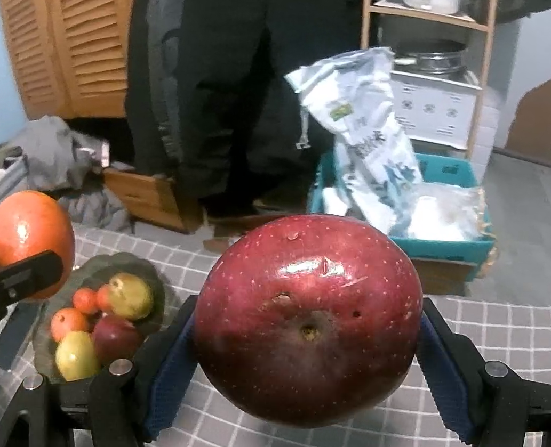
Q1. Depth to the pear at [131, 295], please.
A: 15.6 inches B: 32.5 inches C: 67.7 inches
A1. A

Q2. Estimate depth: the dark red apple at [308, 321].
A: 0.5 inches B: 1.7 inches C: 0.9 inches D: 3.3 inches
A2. D

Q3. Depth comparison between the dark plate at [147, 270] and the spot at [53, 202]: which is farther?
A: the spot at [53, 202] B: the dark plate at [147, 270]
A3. B

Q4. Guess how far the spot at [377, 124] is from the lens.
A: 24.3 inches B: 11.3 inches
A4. A

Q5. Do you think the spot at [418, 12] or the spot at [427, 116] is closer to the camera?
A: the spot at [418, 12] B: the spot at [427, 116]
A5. A

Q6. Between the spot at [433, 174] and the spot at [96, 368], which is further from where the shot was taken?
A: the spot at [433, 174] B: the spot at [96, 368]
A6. A

